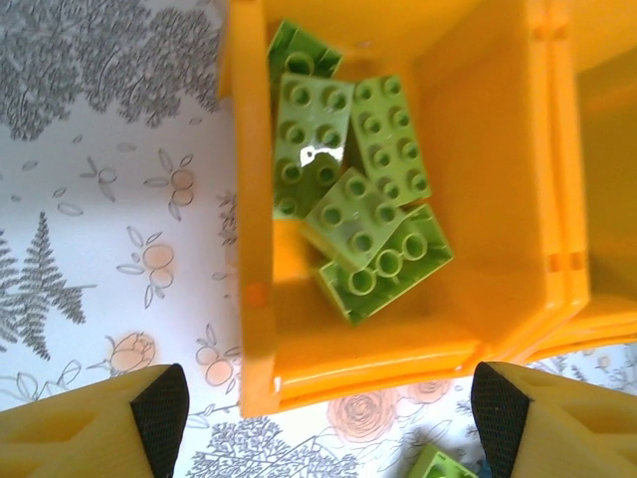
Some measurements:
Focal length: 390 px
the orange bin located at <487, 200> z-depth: 0.172 metres
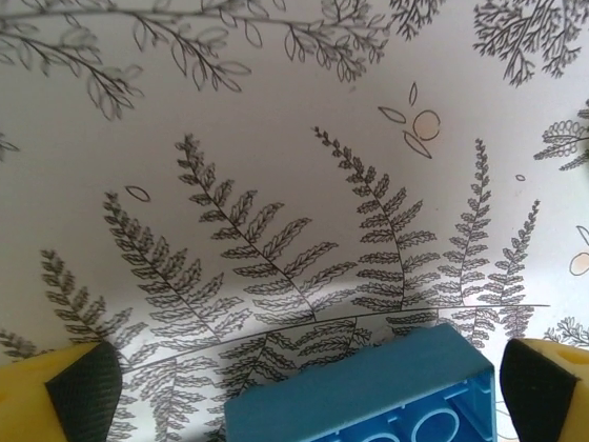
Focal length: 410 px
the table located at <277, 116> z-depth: 0.089 metres
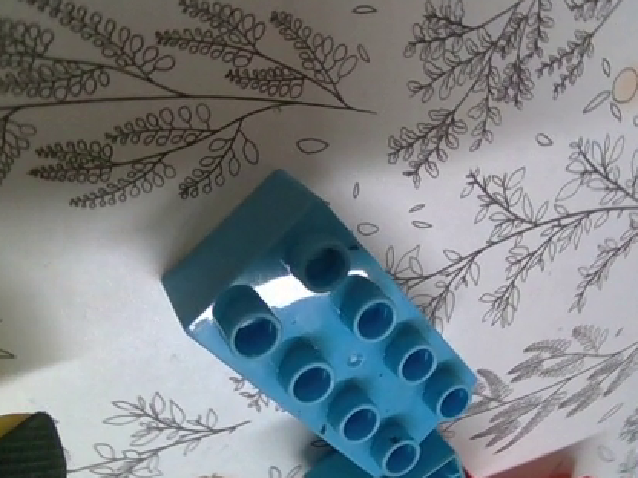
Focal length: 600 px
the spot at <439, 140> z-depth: 0.129 metres
